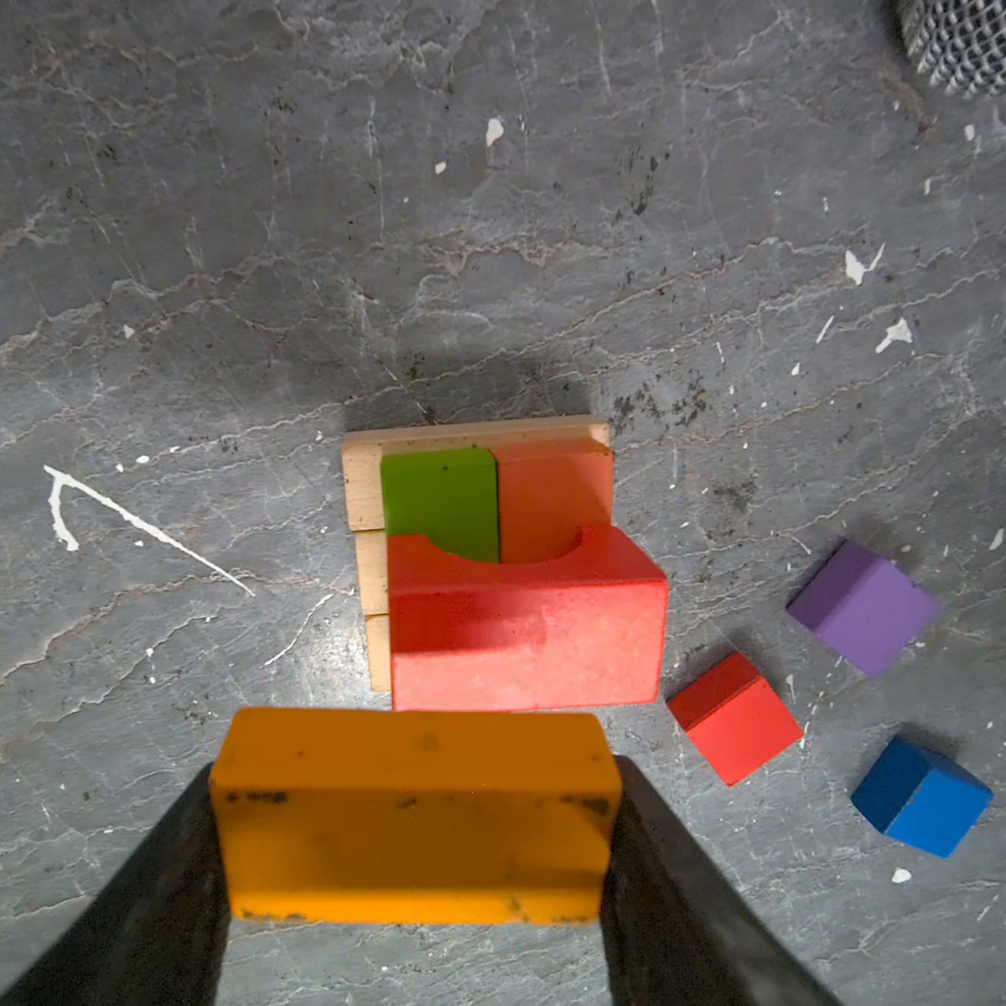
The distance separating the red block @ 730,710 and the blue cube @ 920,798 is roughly 0.083 m.
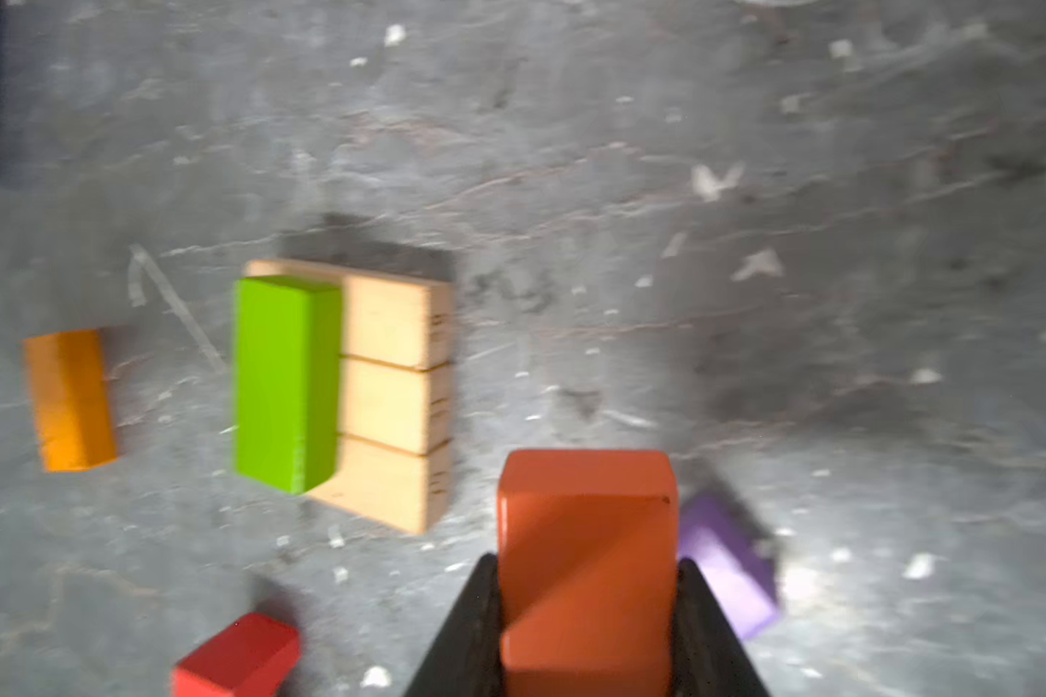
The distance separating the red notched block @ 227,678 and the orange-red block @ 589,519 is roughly 0.189 m.
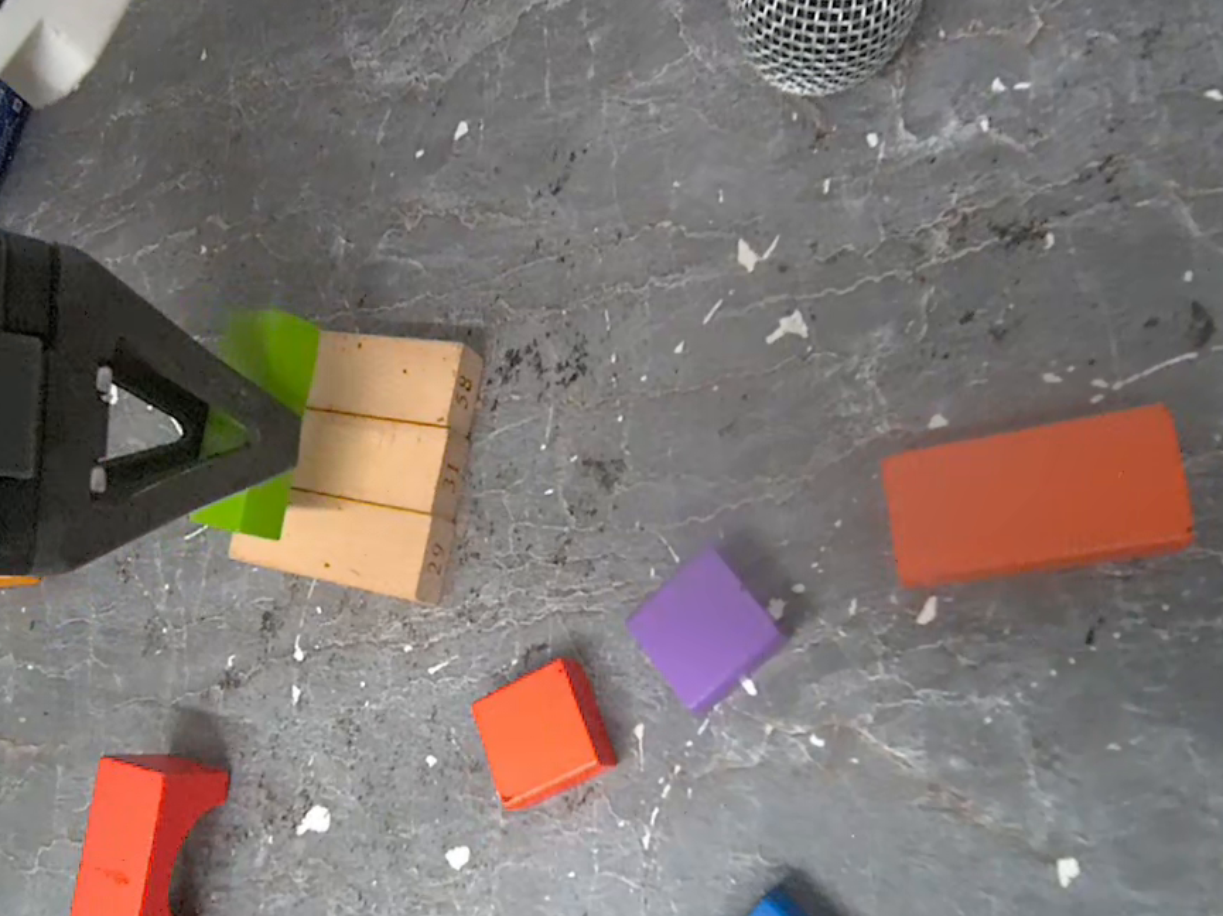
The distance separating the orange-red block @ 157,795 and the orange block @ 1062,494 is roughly 0.259 m.
